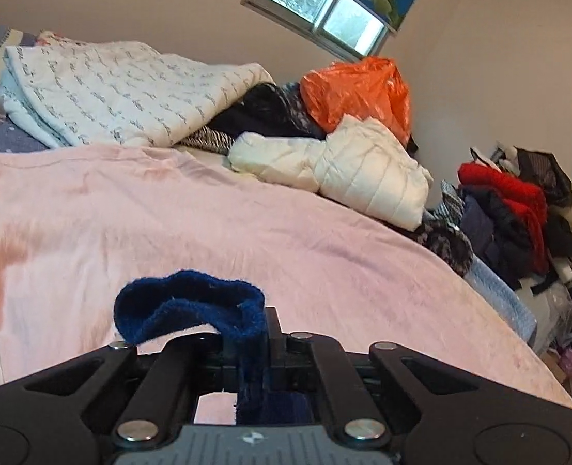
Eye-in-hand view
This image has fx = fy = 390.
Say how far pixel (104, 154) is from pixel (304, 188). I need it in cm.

46.8cm

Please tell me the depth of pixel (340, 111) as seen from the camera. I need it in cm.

104.3cm

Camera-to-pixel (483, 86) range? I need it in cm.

249.2cm

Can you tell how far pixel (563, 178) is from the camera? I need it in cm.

171.3cm

